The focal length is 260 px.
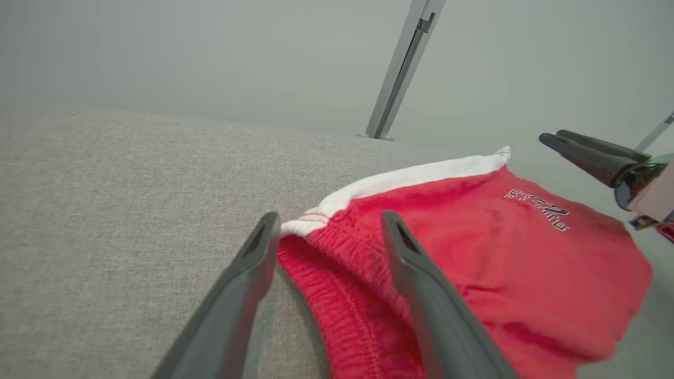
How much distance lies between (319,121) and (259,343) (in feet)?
1.616

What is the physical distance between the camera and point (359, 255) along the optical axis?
0.405ft

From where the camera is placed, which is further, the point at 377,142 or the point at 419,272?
the point at 377,142

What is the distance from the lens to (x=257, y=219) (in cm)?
16.6

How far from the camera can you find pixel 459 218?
0.190 metres

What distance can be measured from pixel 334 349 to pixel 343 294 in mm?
23

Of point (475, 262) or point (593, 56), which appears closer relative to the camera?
point (475, 262)

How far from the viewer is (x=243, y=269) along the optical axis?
0.249 feet

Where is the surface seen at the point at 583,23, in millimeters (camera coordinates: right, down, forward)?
(529, -343, 522)

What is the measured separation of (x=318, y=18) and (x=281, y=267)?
0.433 metres

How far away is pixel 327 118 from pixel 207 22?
269 mm

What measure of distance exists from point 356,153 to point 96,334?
0.230 m

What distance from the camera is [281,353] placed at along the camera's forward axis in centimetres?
11.1

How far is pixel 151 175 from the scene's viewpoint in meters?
0.176

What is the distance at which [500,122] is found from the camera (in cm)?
67.1

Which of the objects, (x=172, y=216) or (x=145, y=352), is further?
(x=172, y=216)

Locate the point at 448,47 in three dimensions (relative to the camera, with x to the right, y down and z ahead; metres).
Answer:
(0.228, -0.275, 0.518)

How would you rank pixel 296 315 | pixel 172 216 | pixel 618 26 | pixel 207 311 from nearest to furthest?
pixel 207 311 → pixel 296 315 → pixel 172 216 → pixel 618 26

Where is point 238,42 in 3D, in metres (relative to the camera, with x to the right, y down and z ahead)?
(-0.159, -0.235, 0.427)

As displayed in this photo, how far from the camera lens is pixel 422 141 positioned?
67.1 cm

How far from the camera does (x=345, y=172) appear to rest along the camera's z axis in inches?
9.25

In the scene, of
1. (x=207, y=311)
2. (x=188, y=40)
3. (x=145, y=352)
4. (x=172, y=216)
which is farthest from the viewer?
(x=188, y=40)

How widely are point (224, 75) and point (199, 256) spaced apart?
0.412m
